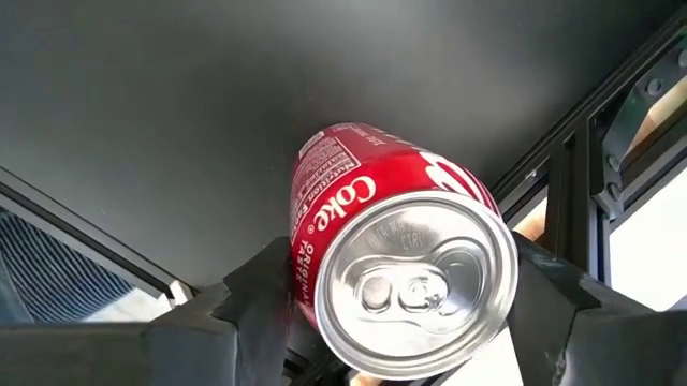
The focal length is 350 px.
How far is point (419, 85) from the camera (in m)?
0.191
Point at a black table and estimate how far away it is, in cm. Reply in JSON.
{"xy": [160, 86], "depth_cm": 17.7}
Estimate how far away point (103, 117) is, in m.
0.179
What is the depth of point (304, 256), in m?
0.087
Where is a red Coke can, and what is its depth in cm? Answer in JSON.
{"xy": [403, 241], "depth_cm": 8.0}
